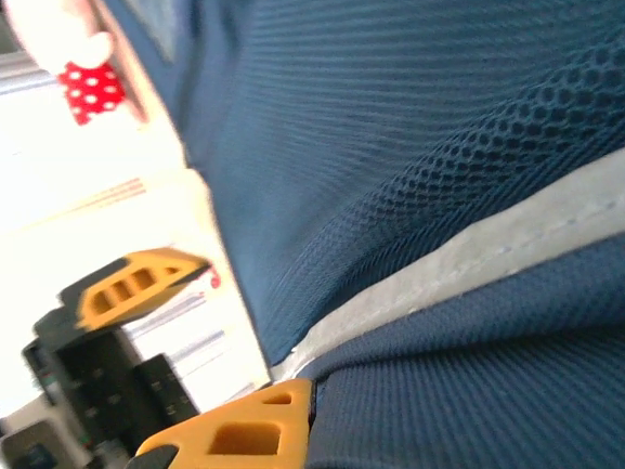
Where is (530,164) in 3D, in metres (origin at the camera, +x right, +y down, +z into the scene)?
(0.037, -0.012, 0.072)

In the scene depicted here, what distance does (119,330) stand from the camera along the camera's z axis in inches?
10.18

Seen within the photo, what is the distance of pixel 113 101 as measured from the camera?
51.1cm

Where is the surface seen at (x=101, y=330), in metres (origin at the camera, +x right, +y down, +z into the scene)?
(-0.111, 0.051, 0.225)

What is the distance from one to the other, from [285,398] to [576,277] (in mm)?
53

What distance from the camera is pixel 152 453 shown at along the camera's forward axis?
61mm

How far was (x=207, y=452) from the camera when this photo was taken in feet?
0.201

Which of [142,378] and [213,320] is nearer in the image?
[142,378]

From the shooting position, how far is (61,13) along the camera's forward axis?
18.54 inches

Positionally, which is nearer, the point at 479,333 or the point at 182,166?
the point at 479,333

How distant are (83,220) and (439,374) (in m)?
0.746

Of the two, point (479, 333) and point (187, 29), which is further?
point (187, 29)

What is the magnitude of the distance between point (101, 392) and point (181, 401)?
50mm

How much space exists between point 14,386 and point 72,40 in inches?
18.73

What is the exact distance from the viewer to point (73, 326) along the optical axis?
213mm

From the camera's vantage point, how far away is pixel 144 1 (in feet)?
0.733

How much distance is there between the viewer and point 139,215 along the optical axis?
0.734 metres
